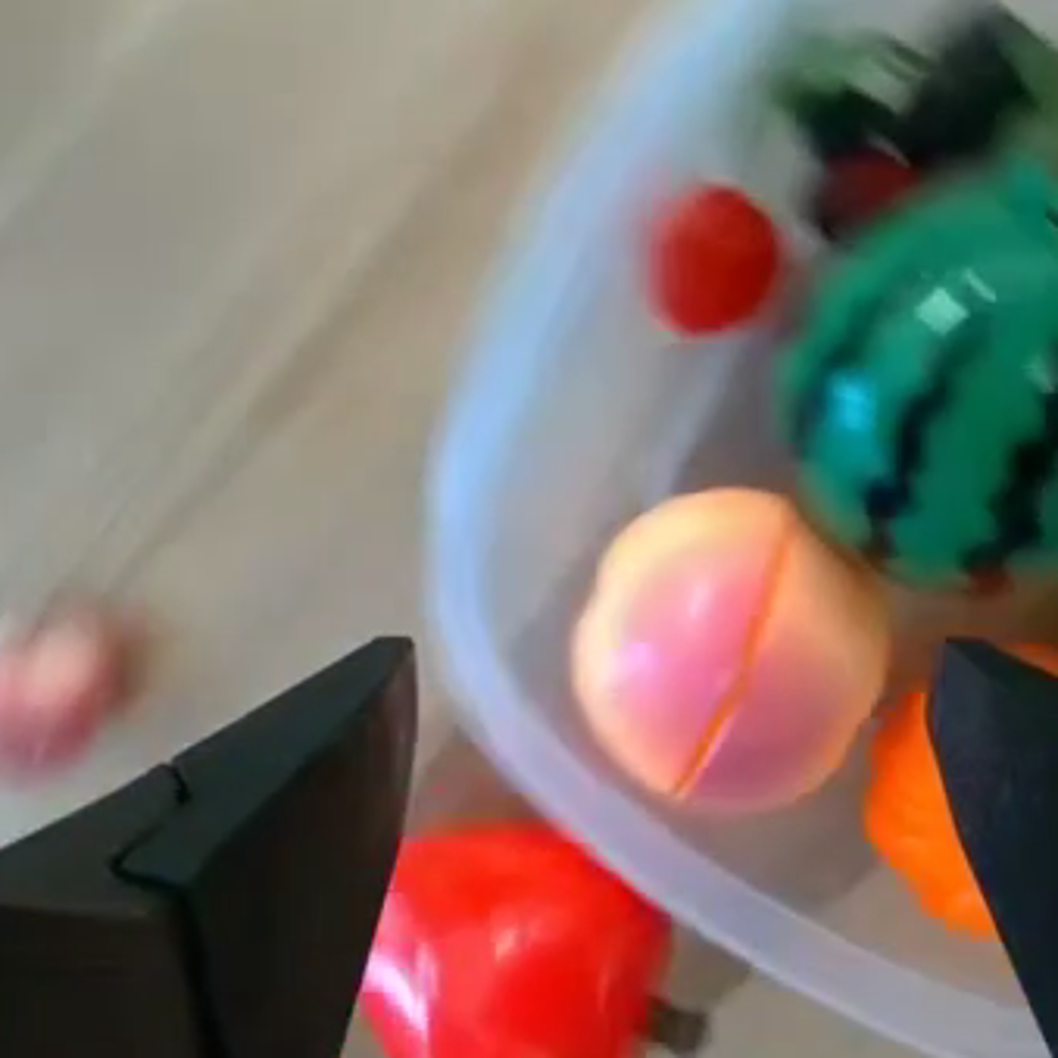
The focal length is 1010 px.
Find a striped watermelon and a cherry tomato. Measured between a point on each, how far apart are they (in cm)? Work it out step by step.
Striped watermelon: pixel (987, 369), depth ≈ 13.3 cm
Cherry tomato: pixel (716, 251), depth ≈ 16.8 cm
Difference across the image ≈ 4.0 cm
Depth difference = 16.8 − 13.3 = 3.5 cm
Straight-line distance = √(difference across the image² + depth difference²) = √(4.0² + 3.5²) = 5.3 cm
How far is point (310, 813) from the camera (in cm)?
7.5
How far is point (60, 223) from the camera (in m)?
0.20
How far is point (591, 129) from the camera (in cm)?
19.1
